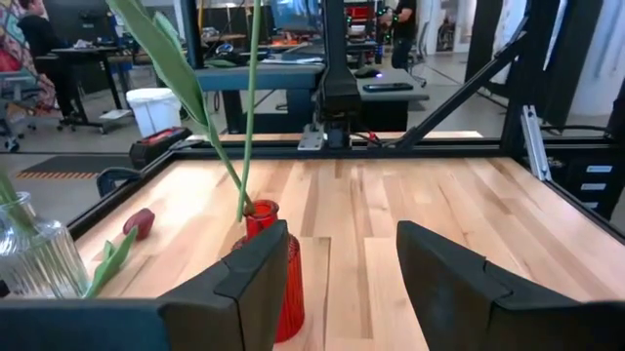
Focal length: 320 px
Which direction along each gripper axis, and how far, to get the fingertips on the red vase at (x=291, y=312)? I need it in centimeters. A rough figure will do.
Left 3 cm, down 15 cm, forward 13 cm.
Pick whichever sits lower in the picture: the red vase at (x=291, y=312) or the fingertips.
The red vase at (x=291, y=312).
